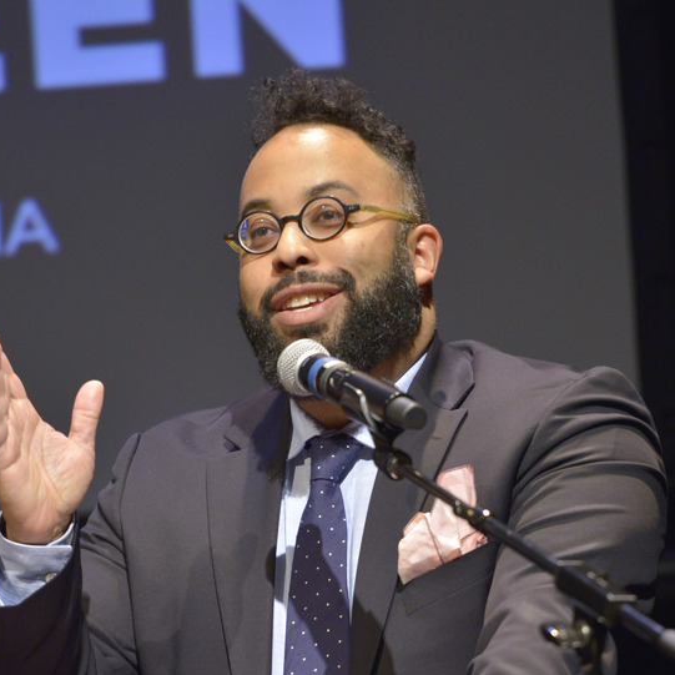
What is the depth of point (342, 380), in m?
4.866
